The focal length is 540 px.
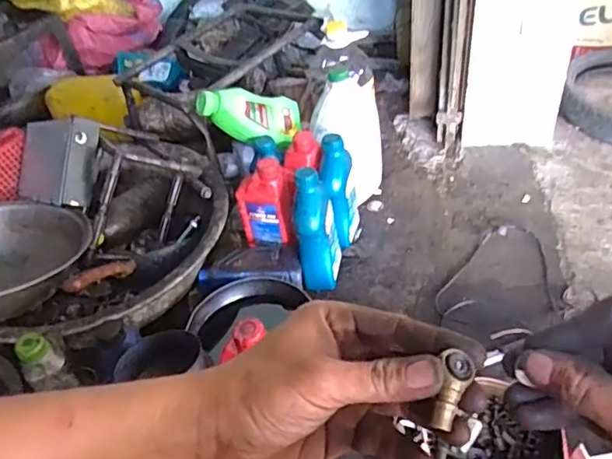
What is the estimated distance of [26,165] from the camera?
1.156 m

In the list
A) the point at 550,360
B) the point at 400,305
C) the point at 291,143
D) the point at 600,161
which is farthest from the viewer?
the point at 600,161

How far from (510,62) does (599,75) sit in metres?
0.526

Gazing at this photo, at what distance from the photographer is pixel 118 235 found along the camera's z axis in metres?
1.083

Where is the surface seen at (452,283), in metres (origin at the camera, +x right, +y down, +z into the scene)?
(0.282, 0.104, 1.031)

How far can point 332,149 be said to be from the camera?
42.23 inches

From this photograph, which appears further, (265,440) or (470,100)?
(470,100)

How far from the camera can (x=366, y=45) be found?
180.9cm

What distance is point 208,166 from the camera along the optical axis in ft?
3.822

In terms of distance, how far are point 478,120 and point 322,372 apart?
3.903ft

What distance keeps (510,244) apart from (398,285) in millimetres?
241

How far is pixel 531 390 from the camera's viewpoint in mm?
284

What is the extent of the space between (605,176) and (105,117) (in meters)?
1.282

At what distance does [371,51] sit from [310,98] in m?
0.590

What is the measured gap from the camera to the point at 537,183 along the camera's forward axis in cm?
120.7

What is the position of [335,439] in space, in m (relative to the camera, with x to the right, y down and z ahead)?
(0.017, 0.122, 0.315)

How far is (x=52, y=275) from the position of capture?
0.886 metres

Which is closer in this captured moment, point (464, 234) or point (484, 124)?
point (464, 234)

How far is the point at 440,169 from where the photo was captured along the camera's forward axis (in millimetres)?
1305

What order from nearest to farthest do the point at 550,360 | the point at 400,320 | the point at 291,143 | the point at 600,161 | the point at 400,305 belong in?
the point at 550,360, the point at 400,320, the point at 400,305, the point at 291,143, the point at 600,161

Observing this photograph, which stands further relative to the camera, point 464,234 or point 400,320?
point 464,234

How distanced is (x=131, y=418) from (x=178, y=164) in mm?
850

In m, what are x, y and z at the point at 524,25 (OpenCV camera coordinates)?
(0.474, -0.442, 1.164)
